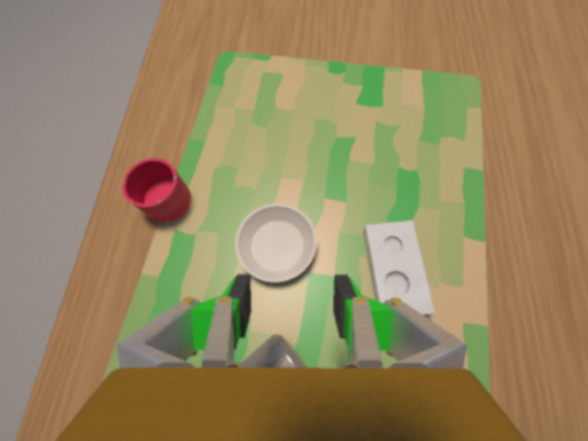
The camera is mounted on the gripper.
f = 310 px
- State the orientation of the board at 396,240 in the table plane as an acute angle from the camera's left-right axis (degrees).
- about 85°
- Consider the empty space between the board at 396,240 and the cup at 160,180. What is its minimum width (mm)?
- about 185 millimeters
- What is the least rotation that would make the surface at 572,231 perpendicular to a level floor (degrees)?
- about 90°
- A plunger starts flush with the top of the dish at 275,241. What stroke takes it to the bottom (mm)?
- about 15 millimeters
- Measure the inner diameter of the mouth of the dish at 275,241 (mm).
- about 73 millimeters
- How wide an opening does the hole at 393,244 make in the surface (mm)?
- about 18 millimeters
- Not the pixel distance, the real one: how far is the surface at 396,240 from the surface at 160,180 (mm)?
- about 257 millimeters
